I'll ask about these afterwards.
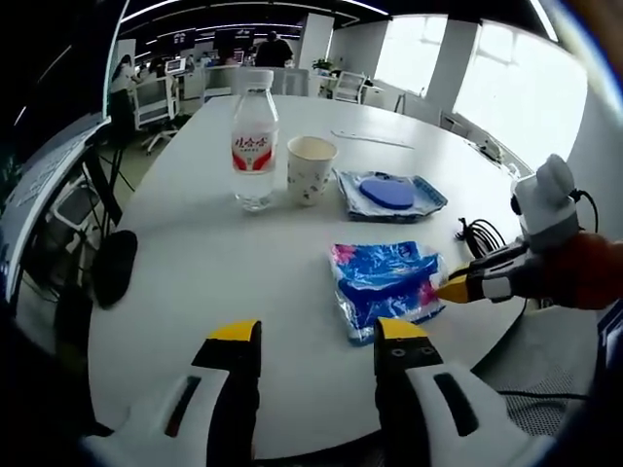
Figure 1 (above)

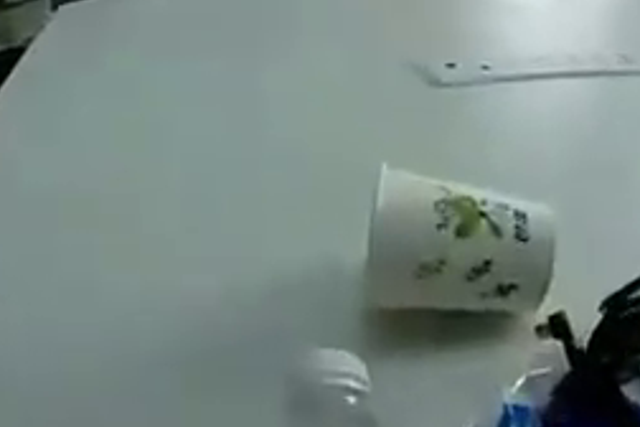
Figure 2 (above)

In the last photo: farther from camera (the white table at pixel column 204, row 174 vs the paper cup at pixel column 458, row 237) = white table
